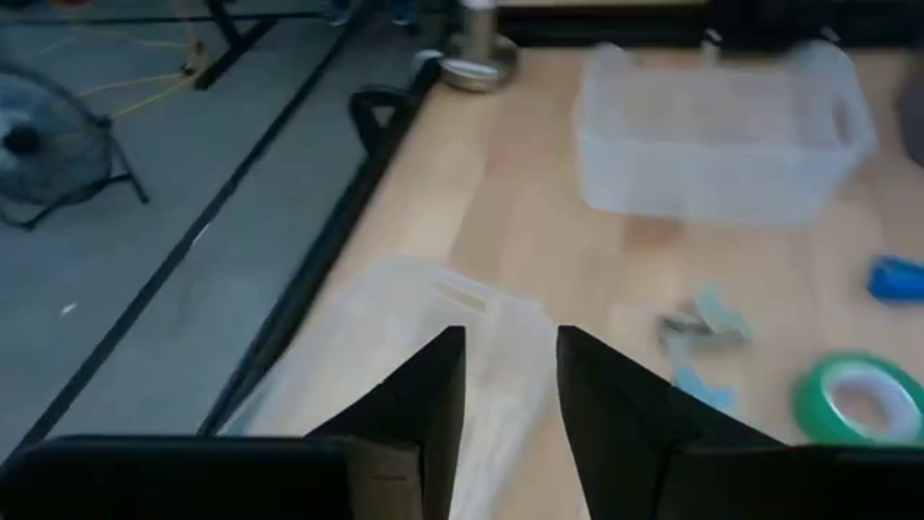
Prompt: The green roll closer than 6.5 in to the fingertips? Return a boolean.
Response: False

